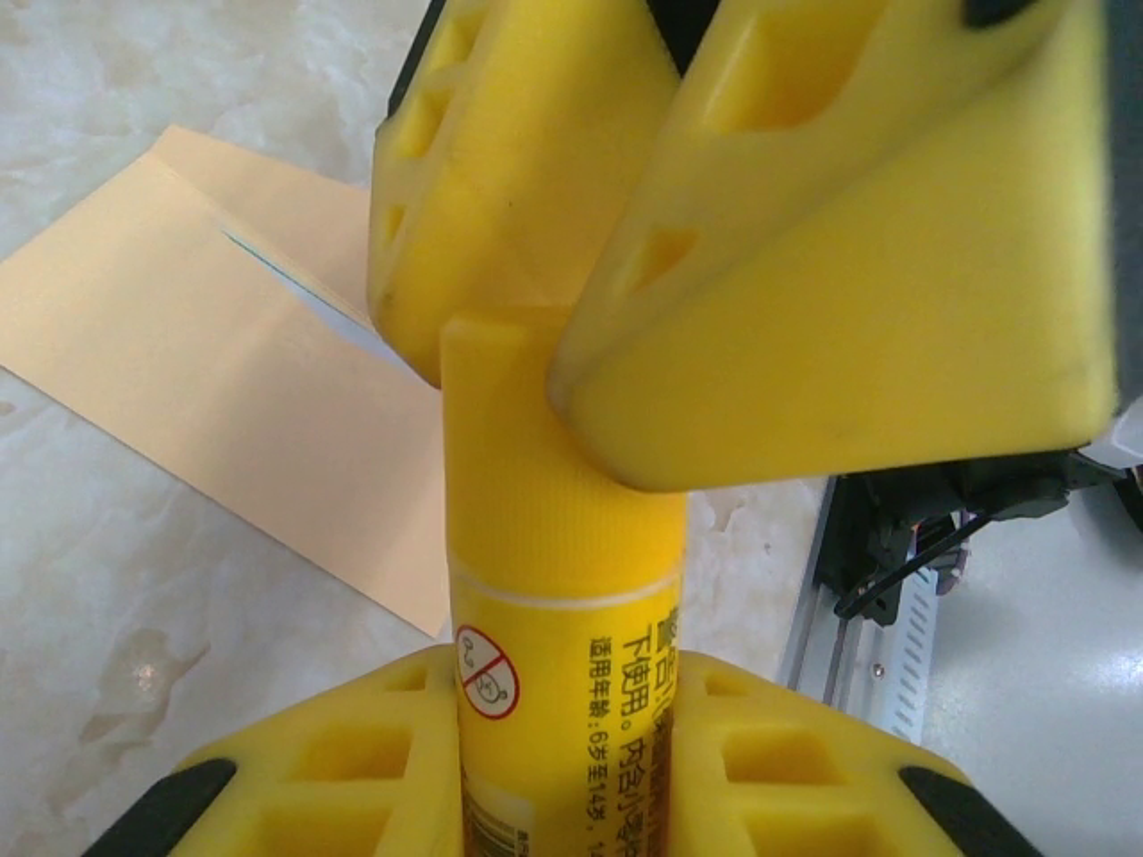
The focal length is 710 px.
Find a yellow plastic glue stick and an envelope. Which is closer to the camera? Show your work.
Yellow plastic glue stick: at (565, 557), depth: about 6.3 cm
Envelope: at (188, 307), depth: about 29.1 cm
Depths: 6.3 < 29.1
Closer: yellow plastic glue stick
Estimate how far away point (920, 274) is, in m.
0.04
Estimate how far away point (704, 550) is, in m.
0.40
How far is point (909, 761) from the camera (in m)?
0.06
